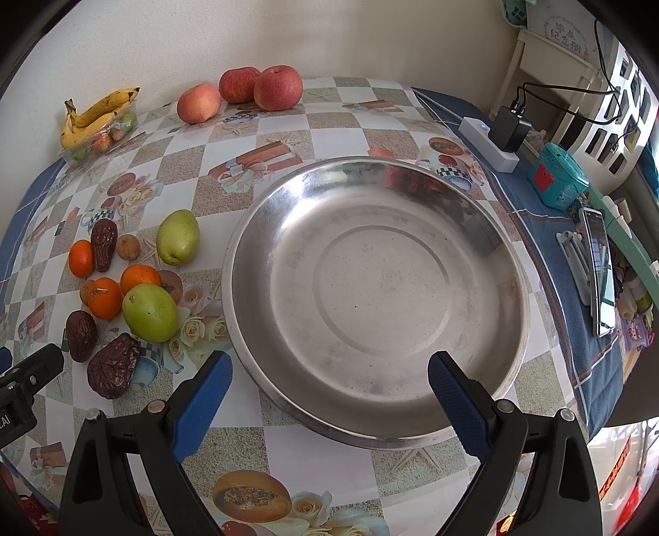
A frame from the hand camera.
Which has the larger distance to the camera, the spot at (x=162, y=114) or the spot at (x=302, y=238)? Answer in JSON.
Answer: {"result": "spot at (x=162, y=114)"}
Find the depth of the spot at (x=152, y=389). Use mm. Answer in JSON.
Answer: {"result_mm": 146}
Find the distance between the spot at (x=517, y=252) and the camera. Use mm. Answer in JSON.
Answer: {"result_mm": 218}
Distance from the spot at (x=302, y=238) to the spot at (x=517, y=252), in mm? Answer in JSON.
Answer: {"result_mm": 227}
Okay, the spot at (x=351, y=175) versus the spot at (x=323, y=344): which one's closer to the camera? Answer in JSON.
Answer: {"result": "spot at (x=323, y=344)"}
